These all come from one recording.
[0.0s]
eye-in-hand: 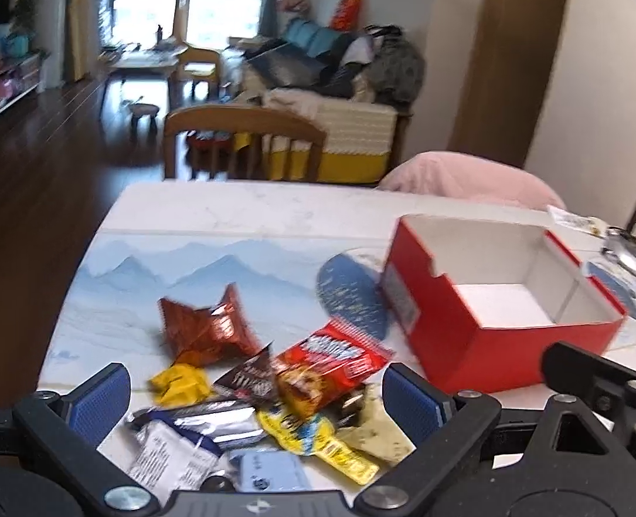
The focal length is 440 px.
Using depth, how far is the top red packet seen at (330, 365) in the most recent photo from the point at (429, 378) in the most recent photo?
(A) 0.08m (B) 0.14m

B

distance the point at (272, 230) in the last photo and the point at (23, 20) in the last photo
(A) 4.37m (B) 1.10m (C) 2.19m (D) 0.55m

A

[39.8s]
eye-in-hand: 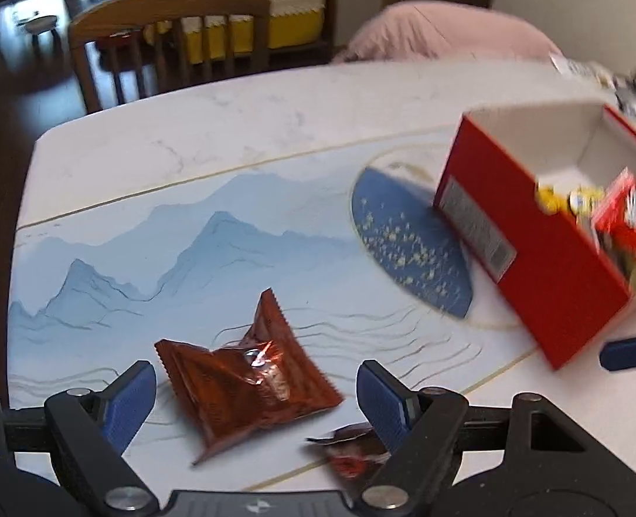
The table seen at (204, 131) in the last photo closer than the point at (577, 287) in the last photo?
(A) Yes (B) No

B

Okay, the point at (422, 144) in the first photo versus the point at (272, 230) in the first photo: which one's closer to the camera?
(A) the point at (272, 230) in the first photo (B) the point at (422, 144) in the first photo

A

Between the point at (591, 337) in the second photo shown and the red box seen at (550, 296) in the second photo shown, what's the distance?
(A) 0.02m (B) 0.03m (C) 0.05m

C

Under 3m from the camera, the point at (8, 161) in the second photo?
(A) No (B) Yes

B

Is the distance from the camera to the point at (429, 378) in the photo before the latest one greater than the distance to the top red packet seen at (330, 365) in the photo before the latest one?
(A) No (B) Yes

B

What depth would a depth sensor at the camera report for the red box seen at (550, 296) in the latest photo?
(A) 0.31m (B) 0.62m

A

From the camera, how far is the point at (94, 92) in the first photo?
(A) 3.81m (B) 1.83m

A

